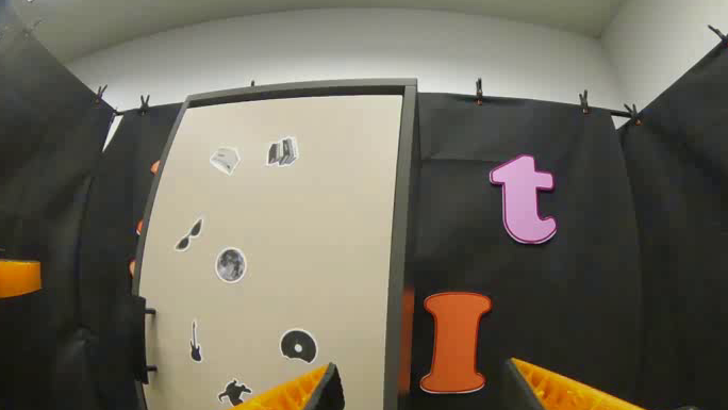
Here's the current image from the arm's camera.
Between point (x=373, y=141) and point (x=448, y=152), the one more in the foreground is point (x=373, y=141).
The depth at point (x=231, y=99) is 50.4 centimeters.
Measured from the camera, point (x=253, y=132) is 47.5 centimeters away.
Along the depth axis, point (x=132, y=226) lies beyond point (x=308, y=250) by 46.0 centimeters.
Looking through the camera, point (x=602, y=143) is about 85.4 centimeters away.
